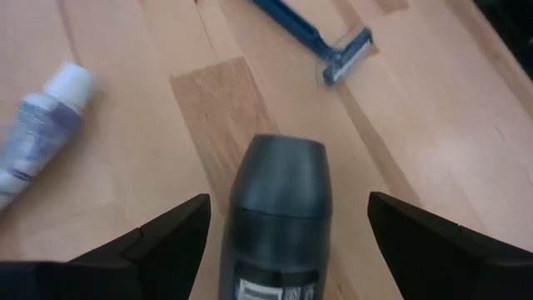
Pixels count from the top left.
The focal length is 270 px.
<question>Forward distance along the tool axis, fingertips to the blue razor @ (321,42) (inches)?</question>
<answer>3.6</answer>
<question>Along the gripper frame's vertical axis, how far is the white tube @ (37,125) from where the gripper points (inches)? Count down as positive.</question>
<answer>-1.1</answer>
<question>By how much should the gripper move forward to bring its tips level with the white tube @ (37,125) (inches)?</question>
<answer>0.7</answer>
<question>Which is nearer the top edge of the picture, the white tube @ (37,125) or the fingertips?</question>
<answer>the white tube @ (37,125)</answer>
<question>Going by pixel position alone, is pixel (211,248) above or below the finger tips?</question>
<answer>below</answer>
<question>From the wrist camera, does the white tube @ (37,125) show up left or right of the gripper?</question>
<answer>left</answer>
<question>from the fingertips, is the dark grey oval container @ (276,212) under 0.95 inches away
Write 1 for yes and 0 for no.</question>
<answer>1</answer>
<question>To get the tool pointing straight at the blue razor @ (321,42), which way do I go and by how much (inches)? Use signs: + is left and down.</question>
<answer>(-0.9, -2.5)</answer>
